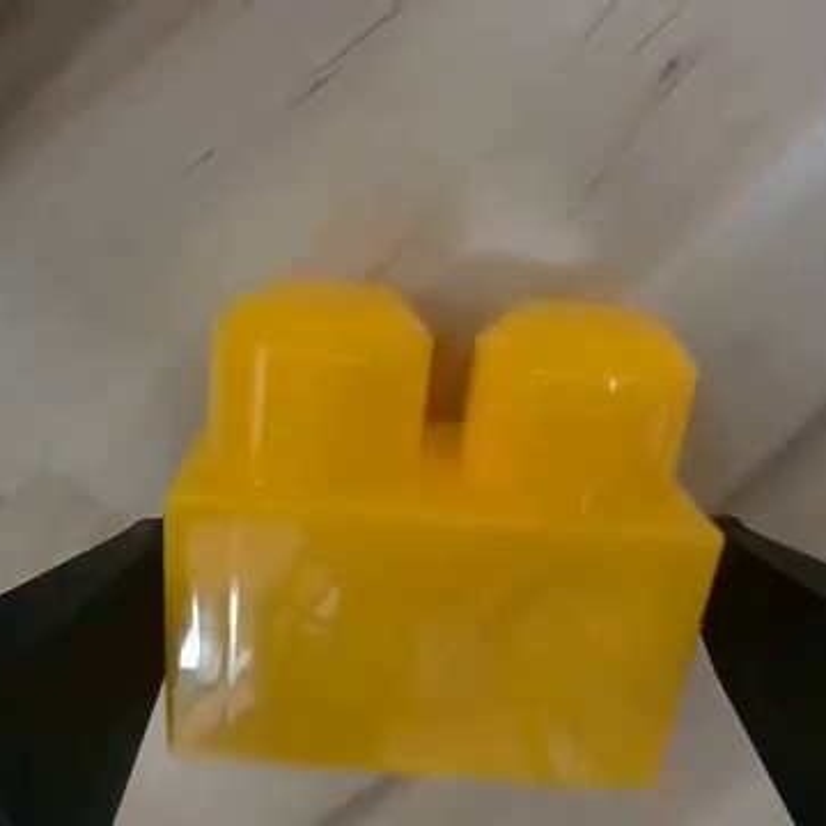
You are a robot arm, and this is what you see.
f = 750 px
For the orange-yellow block, what's the left/right correction for the gripper in centimetres?
Left: 0.2 cm.
